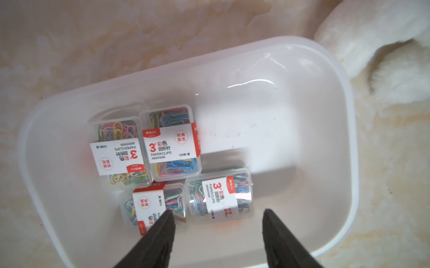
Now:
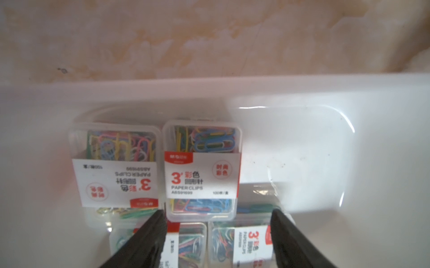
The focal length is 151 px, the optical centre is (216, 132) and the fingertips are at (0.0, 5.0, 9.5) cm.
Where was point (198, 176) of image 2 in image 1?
[166, 143]
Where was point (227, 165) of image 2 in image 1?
[184, 133]
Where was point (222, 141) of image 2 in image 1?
[181, 119]
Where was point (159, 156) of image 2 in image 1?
[139, 134]
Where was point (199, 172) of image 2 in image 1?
[166, 141]
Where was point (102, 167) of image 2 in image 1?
[106, 146]
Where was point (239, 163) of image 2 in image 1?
[191, 130]
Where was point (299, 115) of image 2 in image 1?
[241, 91]
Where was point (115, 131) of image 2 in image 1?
[112, 123]
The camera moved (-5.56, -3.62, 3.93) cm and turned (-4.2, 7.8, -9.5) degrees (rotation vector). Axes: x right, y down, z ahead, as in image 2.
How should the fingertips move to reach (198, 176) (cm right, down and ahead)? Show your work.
Match in image 1: (166, 143)
Lens distortion: small
Without the rotation = (166, 143) rotated by (4.2, -7.8, 9.5) degrees = (142, 122)
Shift in x = 142 - 198 = -56 px
Pixels from centre = 142 - 216 = -74 px
Depth = (focal length · move right - pixels from centre · move ahead) / shift = (151 · (-5.56) - (-74) · 3.93) / (-56) = (-839.56 - (-290.82)) / (-56) = -548.74 / (-56) = 9.8 cm
Right of the camera ≈ -1.2 cm
Down from the camera ≈ 2.7 cm
Offset = (right, down, depth) - fingertips = (-1.2, 2.7, 9.8) - (0.0, 5.0, 9.5) = (-1.2, -2.3, 0.3) cm
Between the fingers? no
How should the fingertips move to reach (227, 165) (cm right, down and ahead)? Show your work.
Match in image 1: (184, 133)
Lens distortion: small
Without the rotation = (184, 133) rotated by (4.2, -7.8, 9.5) degrees = (163, 114)
Shift in x = 163 - 227 = -64 px
Pixels from centre = 163 - 216 = -53 px
Depth = (focal length · move right - pixels from centre · move ahead) / shift = (151 · (-5.56) - (-53) · 3.93) / (-64) = (-839.56 - (-208.29)) / (-64) = -631.27 / (-64) = 9.9 cm
Right of the camera ≈ 0.7 cm
Down from the camera ≈ 2.0 cm
Offset = (right, down, depth) - fingertips = (0.7, 2.0, 9.9) - (0.0, 5.0, 9.5) = (0.7, -3.0, 0.4) cm
Between the fingers? no
